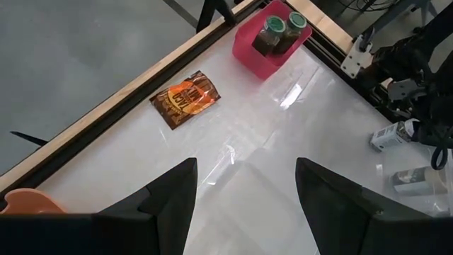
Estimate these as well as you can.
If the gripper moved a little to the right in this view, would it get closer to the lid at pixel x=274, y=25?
Yes
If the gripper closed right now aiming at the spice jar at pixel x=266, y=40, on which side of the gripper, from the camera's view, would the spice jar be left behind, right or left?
Right
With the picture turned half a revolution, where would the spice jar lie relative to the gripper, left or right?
Left
